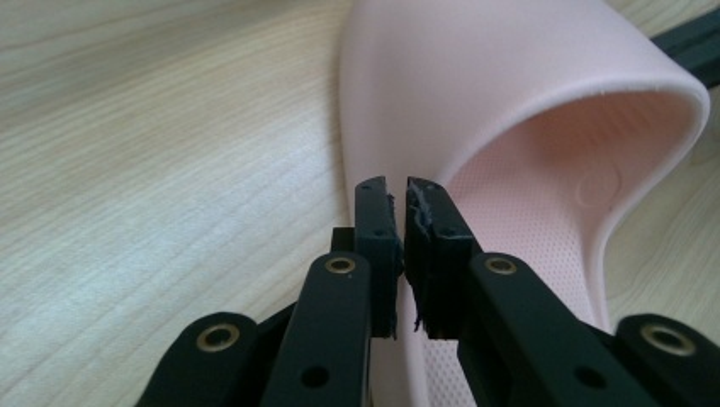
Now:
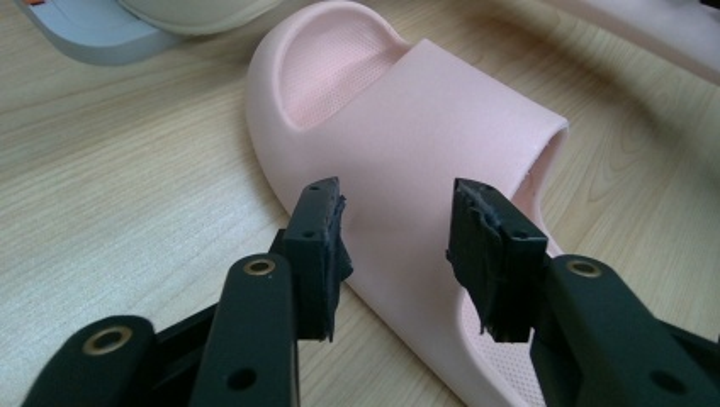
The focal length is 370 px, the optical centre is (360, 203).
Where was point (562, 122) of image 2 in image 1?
moved
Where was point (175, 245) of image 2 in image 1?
[224, 189]
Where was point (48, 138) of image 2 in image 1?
[91, 68]
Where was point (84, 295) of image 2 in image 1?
[129, 239]
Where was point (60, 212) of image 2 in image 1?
[104, 149]
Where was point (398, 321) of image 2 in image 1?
hidden
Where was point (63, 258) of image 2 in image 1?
[108, 198]
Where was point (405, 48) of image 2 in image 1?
out of view
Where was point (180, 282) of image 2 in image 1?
[230, 230]
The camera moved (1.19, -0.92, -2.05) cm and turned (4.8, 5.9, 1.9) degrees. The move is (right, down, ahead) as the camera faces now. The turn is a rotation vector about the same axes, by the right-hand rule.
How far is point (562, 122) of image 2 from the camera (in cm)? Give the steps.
In image 1: it moved, so can't triangulate
Depth by eye ≈ 12.8 cm
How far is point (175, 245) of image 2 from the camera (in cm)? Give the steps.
In image 1: (224, 189)
Lens distortion: small
Without the rotation = (224, 189) rotated by (-4.8, -5.9, -1.9) degrees = (179, 225)
Shift in y = 225 - 245 = -20 px
Pixels from centre = 225 - 203 = 22 px
Depth = (focal length × move down - pixels from centre × move ahead) / shift = (370 × (-0.92) - 22 × (-2.05)) / (-20) = (-340.4 - (-45.1)) / (-20) = -295.3 / (-20) = 14.8 cm
